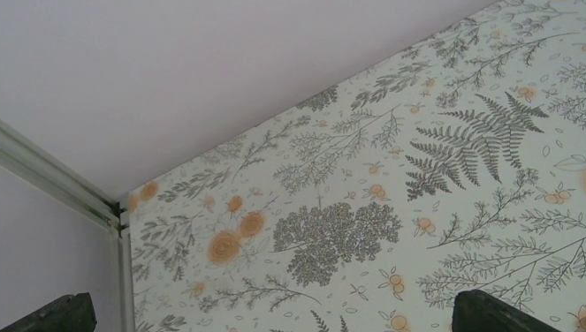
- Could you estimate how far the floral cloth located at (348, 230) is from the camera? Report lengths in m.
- 0.385 meters or so.
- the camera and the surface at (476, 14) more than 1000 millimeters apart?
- No.
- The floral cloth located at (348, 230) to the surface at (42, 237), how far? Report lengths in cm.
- Looks like 34.2 centimeters.
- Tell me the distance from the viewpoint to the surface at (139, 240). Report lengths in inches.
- The surface at (139, 240) sits about 18.4 inches away.
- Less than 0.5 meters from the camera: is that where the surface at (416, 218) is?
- Yes.
